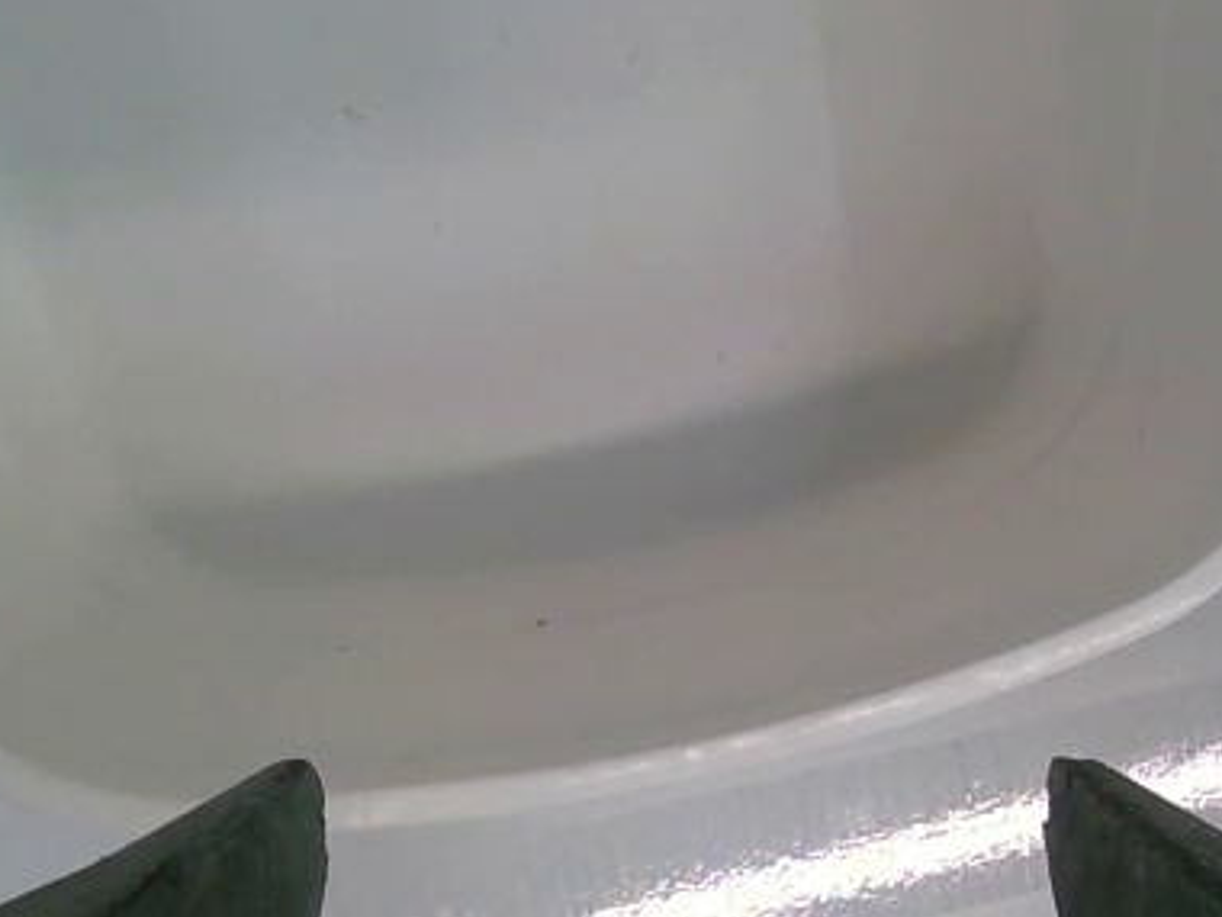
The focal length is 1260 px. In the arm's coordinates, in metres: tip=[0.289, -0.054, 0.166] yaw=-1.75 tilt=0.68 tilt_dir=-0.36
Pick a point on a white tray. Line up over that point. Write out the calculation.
White tray: pixel (487, 336)
Spot straight below the gripper: (600, 587)
Error right in the image ≈ -0.024 m
Error up in the image ≈ 0.058 m
Image right, in the arm's axes = (cos(yaw), sin(yaw)) = (cos(-1.75), sin(-1.75)) = (-0.178, -0.984)
Image up, in the arm's axes = (-sin(yaw), cos(yaw)) = (0.984, -0.178)
Move = error right × image right + error up × image up = -0.024 × (-0.178, -0.984) + 0.058 × (0.984, -0.178) = (0.061, 0.013) m
New position = tip + move = (0.289, -0.054) + (0.061, 0.013) = (0.350, -0.041) m
Distance to move = √(0.061² + 0.013²) = 0.062 m
Lined up already (within 0.02 m)? 0.062 ≥ 0.02, so no
